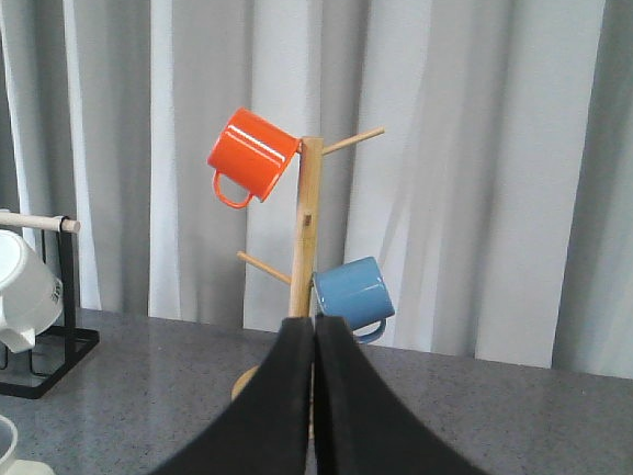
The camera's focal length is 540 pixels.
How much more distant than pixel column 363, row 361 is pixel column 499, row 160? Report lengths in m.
0.546 m
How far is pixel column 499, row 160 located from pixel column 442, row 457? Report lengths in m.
0.618 m
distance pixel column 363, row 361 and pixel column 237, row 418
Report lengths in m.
0.026 m
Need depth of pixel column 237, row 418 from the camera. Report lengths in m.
0.075 m
